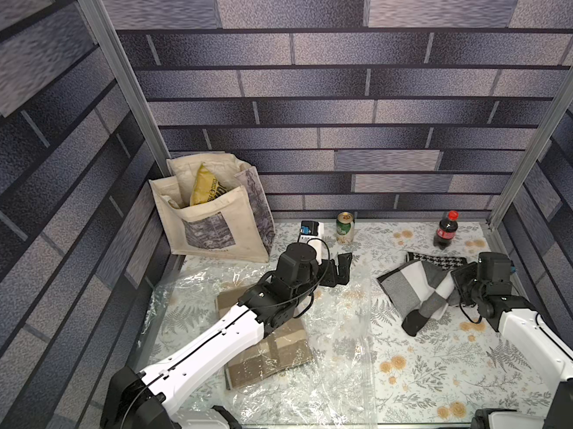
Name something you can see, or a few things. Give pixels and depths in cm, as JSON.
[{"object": "cola bottle red cap", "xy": [447, 229], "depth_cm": 106.8}, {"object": "green beverage can", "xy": [345, 221], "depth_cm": 108.6}]
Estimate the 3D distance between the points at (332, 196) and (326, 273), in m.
0.575
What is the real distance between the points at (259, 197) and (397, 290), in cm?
54.5
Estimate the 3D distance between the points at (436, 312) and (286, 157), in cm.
69.0
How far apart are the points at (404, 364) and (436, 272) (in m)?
0.292
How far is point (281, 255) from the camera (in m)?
0.558
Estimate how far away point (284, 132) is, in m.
0.995
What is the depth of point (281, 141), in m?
1.018
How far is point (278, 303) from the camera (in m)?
0.555
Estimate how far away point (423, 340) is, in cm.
92.7
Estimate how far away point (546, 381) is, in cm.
49.3
